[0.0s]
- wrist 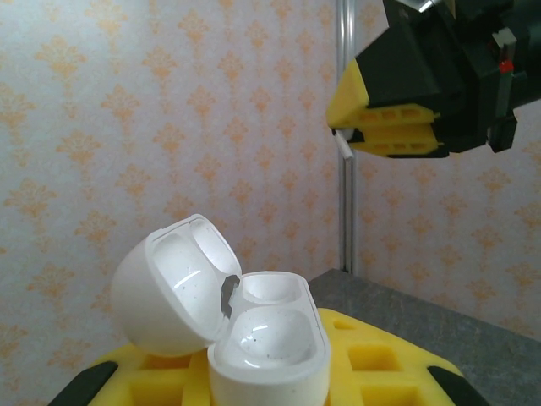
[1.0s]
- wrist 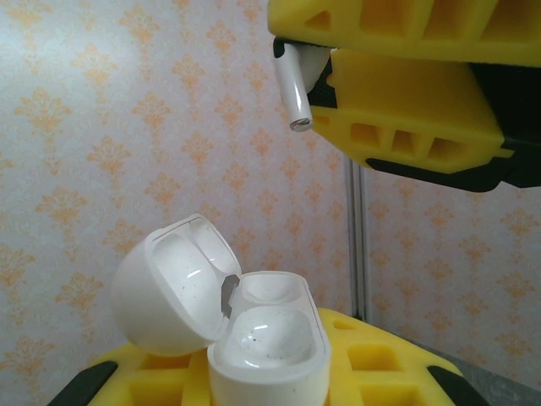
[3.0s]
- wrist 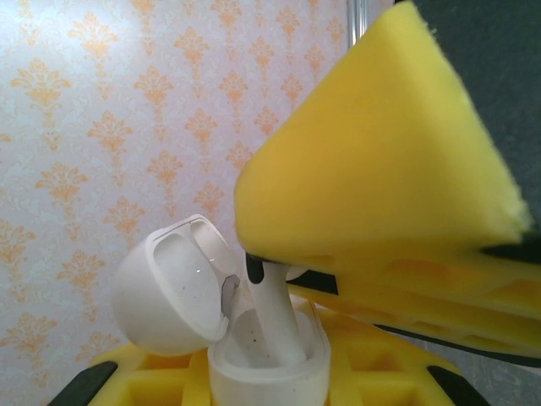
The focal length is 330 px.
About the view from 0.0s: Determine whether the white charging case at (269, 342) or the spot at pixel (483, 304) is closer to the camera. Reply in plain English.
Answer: The white charging case at (269, 342), by the look of it.
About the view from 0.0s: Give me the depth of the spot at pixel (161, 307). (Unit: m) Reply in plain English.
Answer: About 0.06 m from the camera.
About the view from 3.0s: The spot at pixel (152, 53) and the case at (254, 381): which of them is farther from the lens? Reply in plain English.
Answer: The spot at pixel (152, 53) is deeper.
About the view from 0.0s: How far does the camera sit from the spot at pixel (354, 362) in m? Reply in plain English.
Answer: The depth is 0.07 m.
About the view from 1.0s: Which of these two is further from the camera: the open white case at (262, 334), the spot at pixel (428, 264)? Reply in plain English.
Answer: Farther: the spot at pixel (428, 264)
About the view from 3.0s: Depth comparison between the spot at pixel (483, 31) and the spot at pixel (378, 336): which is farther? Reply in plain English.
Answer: That's the spot at pixel (378, 336).
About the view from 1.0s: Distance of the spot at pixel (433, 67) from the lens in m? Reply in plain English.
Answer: Close to 0.10 m.
